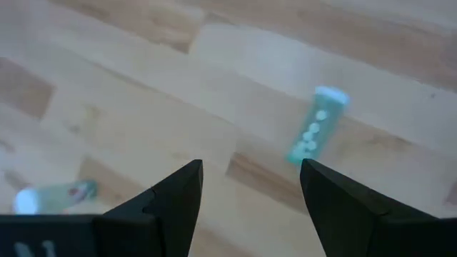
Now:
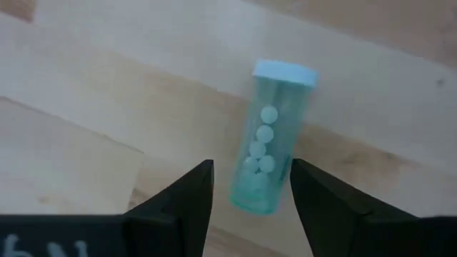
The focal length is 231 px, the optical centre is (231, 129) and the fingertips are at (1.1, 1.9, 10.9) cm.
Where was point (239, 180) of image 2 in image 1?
[293, 154]
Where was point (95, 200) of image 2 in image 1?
[207, 157]
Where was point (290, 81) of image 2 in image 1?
[334, 97]
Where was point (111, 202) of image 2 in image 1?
[216, 160]
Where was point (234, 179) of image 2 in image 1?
[290, 153]
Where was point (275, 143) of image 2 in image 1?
[319, 134]
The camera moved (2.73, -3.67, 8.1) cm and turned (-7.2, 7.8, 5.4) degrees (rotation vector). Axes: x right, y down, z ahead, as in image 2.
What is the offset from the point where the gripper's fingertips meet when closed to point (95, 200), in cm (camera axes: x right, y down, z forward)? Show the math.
Match in image 1: (207, 157)
Lens distortion: small
With the camera's turn undone = (207, 157) rotated by (7.2, -7.8, -5.4) degrees = (176, 132)
Shift in x = 176 - 95 = 81 px
Pixels from centre = 176 - 231 = -55 px
Depth = (focal length * move right - pixels from centre * move ahead) / shift = (231 * 2.73 - (-55) * 8.1) / 81 = (630.63 - (-445.5)) / 81 = 1076.13 / 81 = 13.3 cm
Right of the camera = (x - centre x) * depth / focal length = (95 - 231) * 13.3 / 231 = -7.8 cm
Down from the camera = (y - centre y) * depth / focal length = (200 - 129) * 13.3 / 231 = 4.1 cm
From the fingertips = (right, down, depth) - fingertips = (-7.8, 4.1, 13.3) - (1.1, 1.9, 10.9) = (-8.9, 2.2, 2.4) cm
Would closing now pinch that exact spot? no
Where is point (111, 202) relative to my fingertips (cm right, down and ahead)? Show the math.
Match in image 1: (216, 160)
Lens distortion: small
With the camera's turn undone = (216, 160) rotated by (7.2, -7.8, -5.4) degrees = (186, 134)
Shift in x = 186 - 111 = 75 px
Pixels from centre = 186 - 231 = -45 px
Depth = (focal length * move right - pixels from centre * move ahead) / shift = (231 * 2.73 - (-45) * 8.1) / 75 = (630.63 - (-364.5)) / 75 = 995.13 / 75 = 13.3 cm
Right of the camera = (x - centre x) * depth / focal length = (111 - 231) * 13.3 / 231 = -6.9 cm
Down from the camera = (y - centre y) * depth / focal length = (202 - 129) * 13.3 / 231 = 4.2 cm
From the fingertips = (right, down, depth) - fingertips = (-6.9, 4.2, 13.3) - (1.1, 1.9, 10.9) = (-8.0, 2.3, 2.4) cm
Would closing now pinch that exact spot? no
